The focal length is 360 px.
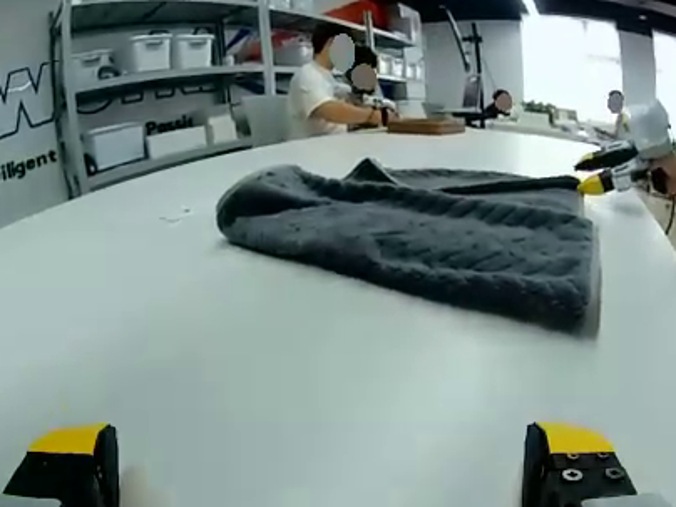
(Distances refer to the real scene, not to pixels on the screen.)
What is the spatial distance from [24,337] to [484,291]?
329mm

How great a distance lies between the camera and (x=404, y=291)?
23.0 centimetres

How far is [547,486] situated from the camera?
6.5 cm

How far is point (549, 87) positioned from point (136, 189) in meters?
6.14

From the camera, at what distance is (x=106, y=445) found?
0.08m

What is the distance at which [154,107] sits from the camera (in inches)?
93.12

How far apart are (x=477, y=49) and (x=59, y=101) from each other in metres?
2.80

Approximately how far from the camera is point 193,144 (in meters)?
2.34

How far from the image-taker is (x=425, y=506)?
3.72 inches

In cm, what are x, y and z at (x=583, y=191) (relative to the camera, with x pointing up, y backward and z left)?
(9.9, -44.1, -37.4)

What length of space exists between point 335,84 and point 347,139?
0.64m

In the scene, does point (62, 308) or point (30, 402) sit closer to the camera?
point (30, 402)

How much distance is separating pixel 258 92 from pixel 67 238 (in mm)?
3091

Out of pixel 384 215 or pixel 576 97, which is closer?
pixel 384 215

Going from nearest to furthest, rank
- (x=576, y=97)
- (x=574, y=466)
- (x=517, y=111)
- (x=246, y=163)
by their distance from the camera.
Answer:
1. (x=574, y=466)
2. (x=246, y=163)
3. (x=517, y=111)
4. (x=576, y=97)

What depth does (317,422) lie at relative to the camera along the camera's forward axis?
0.13 meters

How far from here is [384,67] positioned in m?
3.75

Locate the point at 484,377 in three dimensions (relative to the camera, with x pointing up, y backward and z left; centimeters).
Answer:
(-5.7, -15.1, -7.0)

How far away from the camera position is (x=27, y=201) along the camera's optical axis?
66.91 inches

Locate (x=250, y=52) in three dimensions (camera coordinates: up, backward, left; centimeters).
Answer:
(174.8, -265.2, 72.8)

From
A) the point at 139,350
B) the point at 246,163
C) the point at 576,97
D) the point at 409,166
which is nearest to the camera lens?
the point at 139,350

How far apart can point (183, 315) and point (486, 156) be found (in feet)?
2.67

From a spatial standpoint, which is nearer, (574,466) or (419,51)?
(574,466)
